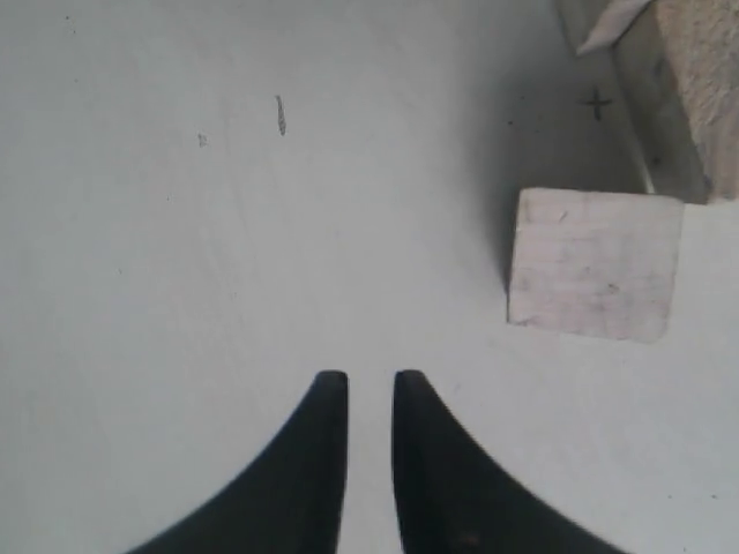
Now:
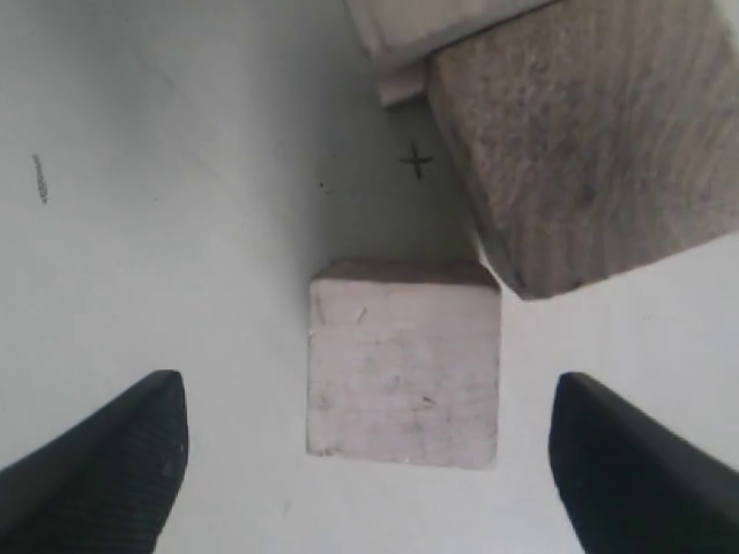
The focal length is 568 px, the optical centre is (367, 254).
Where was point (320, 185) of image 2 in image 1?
[509, 122]
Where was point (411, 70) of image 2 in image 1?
[621, 19]
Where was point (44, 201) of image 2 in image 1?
[282, 133]
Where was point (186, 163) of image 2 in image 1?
[397, 102]
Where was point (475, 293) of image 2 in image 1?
[662, 202]
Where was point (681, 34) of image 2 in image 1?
out of view
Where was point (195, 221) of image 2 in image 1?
[401, 150]
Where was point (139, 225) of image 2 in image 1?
[355, 152]
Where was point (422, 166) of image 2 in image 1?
[601, 108]
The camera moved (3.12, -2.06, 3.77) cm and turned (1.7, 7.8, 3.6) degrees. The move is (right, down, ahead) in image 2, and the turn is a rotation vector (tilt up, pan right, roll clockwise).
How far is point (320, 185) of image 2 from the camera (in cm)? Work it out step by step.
Match in image 1: (509, 122)
Lens distortion: small
With the camera's turn undone = (509, 122) rotated by (-1.7, -7.8, -3.6) degrees = (421, 136)
Shift in x = 421 − 320 = 101 px
Pixels from centre = 421 − 367 = 54 px
Depth = (focal length × move right − pixels from centre × move ahead) / shift = (568 × 3.12 − 54 × 3.77) / 101 = (1772.16 − 203.58) / 101 = 1568.58 / 101 = 15.5 cm
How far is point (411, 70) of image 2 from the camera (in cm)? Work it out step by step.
Match in image 1: (621, 19)
Lens distortion: small
With the camera's turn undone = (621, 19) rotated by (-1.7, -7.8, -3.6) degrees = (517, 37)
Shift in x = 517 − 411 = 106 px
Pixels from centre = 517 − 367 = 150 px
Depth = (focal length × move right − pixels from centre × move ahead) / shift = (568 × 3.12 − 150 × 3.77) / 106 = (1772.16 − 565.5) / 106 = 1206.66 / 106 = 11.4 cm
